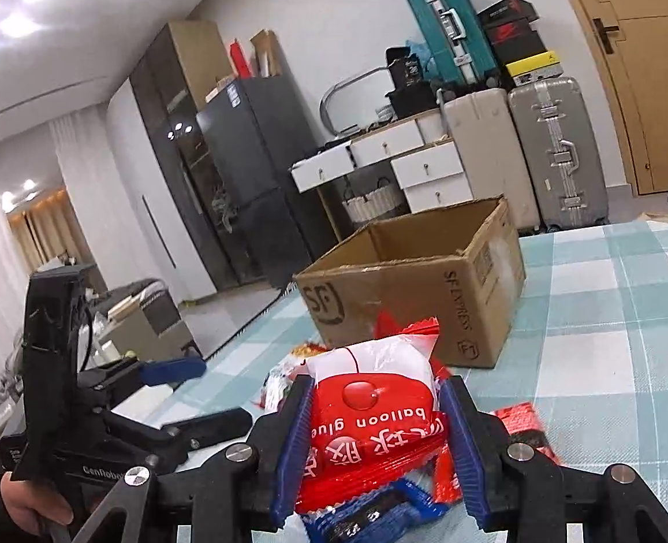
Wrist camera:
How far does the surface at x=122, y=159 lie from the point of view of this shot?
Answer:
about 314 centimeters
Which sits in front relative to the camera, the surface at x=308, y=56 or the surface at x=149, y=475?
Answer:
the surface at x=149, y=475
Measure how far the surface at x=145, y=145 and the surface at x=161, y=119 are from each other.
Answer:
about 38 centimeters
Tell me the distance from the viewpoint to the surface at x=484, y=336.
Answer:
about 25 centimeters
